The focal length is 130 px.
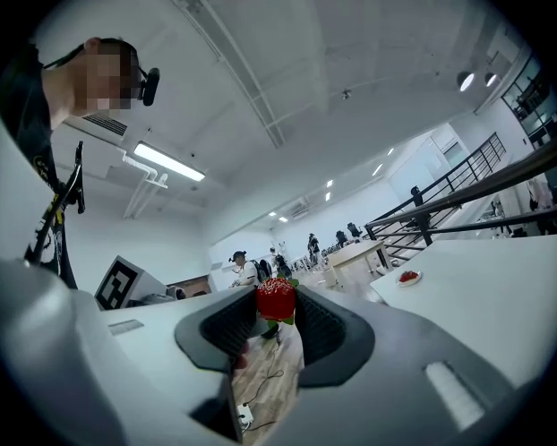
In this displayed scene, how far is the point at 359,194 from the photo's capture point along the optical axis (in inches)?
232.16

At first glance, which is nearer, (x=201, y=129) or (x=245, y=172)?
(x=201, y=129)

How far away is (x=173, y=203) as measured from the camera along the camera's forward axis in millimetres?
2777

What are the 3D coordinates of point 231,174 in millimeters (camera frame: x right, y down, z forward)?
(-1175, -1220, 3150)

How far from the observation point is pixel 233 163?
288.4 cm

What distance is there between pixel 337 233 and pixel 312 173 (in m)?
4.22

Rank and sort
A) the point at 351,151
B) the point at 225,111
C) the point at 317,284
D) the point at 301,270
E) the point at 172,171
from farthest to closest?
the point at 301,270, the point at 317,284, the point at 351,151, the point at 172,171, the point at 225,111

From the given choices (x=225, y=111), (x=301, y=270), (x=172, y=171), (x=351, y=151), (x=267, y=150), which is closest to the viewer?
(x=225, y=111)

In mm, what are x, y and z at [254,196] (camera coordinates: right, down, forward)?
(-553, -616, 3072)

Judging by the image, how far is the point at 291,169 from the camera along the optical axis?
285.7cm

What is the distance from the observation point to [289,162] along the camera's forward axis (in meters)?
2.87

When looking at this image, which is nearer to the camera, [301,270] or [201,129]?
[201,129]

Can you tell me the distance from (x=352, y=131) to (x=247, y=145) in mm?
2369

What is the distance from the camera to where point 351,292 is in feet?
7.30

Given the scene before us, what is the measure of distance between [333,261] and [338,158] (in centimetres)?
214.3

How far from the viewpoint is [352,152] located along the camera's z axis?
2.51 meters

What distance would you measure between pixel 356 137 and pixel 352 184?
3.53 meters

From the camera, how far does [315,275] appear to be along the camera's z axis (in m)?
4.64

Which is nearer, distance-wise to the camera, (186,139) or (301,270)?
(186,139)

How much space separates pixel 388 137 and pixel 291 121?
88.28 inches

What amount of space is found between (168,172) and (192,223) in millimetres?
1620

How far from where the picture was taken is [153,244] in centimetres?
219.0

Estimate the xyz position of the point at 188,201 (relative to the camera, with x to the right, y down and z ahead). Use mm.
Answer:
(-2288, -553, 3029)
